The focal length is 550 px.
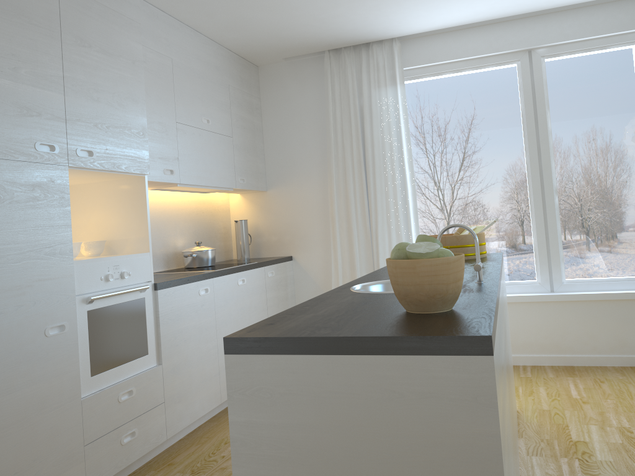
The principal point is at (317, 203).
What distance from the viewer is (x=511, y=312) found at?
4.30m

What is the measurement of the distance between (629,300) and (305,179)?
2.71m

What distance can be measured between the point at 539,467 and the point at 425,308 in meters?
1.69

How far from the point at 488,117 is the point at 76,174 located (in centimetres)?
317

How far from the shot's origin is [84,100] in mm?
2607

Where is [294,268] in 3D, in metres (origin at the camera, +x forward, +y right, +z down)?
(4.90, -0.20, 0.58)

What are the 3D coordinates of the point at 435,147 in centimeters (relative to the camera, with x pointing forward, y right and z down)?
(460, 99, -47)

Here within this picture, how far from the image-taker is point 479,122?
4490 millimetres

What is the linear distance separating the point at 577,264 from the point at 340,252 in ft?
6.12

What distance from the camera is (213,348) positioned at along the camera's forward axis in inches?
138

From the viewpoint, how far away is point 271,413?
4.06 ft

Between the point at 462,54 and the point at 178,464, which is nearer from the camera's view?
the point at 178,464

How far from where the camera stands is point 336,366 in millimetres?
1190

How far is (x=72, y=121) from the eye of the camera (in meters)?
2.53

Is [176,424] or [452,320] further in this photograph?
[176,424]

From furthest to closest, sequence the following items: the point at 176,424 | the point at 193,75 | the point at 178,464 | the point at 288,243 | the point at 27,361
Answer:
the point at 288,243
the point at 193,75
the point at 176,424
the point at 178,464
the point at 27,361

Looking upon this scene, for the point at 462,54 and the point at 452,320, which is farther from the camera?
the point at 462,54

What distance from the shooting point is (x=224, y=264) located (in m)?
4.22

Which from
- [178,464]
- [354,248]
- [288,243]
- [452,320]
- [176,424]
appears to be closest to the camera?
[452,320]

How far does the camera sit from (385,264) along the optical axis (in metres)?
4.50

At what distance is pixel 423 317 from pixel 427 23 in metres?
3.42

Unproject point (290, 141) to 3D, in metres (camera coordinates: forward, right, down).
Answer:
(4.93, -0.24, -0.56)

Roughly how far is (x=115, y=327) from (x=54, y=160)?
2.85 feet
